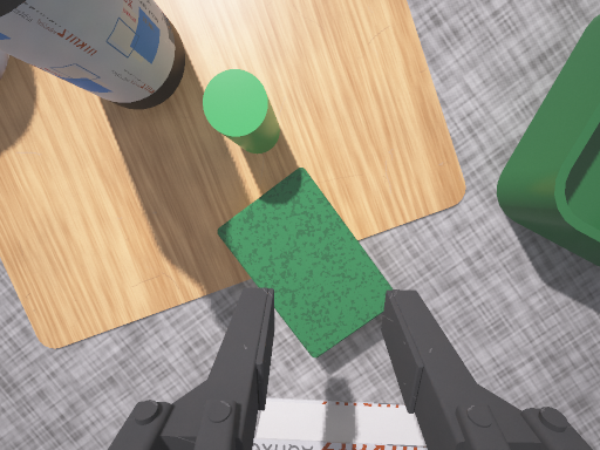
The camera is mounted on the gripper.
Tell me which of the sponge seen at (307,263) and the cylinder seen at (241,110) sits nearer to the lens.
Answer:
the cylinder
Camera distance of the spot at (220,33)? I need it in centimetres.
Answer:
18.6 centimetres
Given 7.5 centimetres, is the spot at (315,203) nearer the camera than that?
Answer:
no
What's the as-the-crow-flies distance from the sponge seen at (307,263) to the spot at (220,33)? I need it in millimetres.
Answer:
142 millimetres
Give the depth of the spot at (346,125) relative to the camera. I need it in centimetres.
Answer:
18.9 centimetres
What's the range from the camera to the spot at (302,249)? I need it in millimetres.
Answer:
172 millimetres
